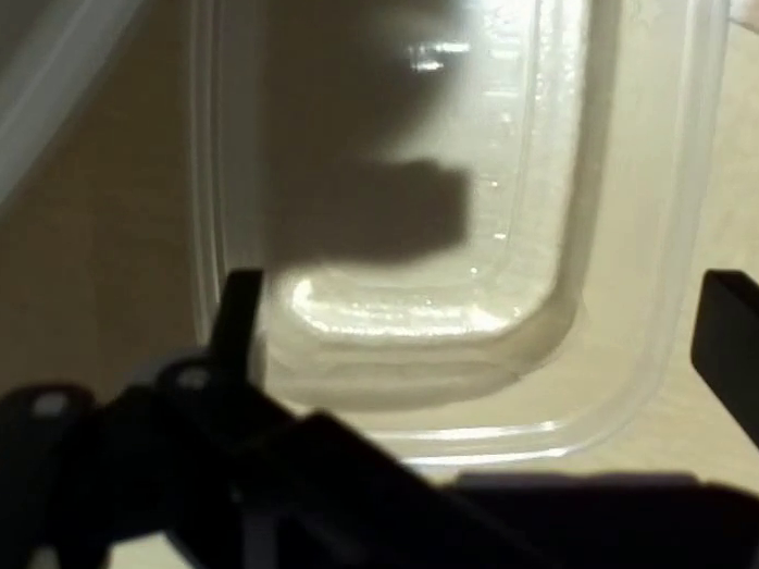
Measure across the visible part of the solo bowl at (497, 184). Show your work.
Real size ≈ 18.7 cm
Edges: (193, 143), (709, 143)
Size in the image = 709 - 193 = 516 px
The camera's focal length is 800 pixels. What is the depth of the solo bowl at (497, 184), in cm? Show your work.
Distance = focal length · real size / size in the image = 800 · 18.7 / 516 = 29.0 cm
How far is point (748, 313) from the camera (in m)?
0.138
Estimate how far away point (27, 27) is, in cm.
24.3
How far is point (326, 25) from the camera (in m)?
0.269
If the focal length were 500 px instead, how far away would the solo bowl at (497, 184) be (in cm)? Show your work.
Distance = focal length · real size / size in the image = 500 · 18.7 / 516 = 18.1 cm
